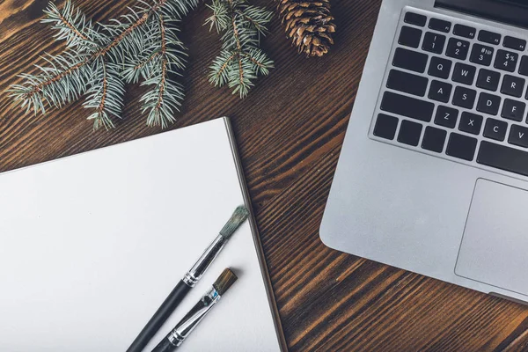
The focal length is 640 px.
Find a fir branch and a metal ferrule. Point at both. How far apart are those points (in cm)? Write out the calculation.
Fir branch: at (163, 77), depth ≈ 50.5 cm
Metal ferrule: at (194, 318), depth ≈ 49.8 cm
Difference across the image ≈ 18.9 cm
Depth difference = 50.5 - 49.8 = 0.7 cm
Straight-line distance = sqrt(difference across the image^2 + depth difference^2) = sqrt(18.9^2 + 0.7^2) = 18.9 cm
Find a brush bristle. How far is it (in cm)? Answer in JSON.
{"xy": [235, 222], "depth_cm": 50.1}
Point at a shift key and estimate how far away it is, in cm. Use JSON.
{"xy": [407, 106], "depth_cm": 49.2}
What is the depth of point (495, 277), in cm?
48.7
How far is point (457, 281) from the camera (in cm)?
48.9
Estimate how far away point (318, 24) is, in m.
0.501
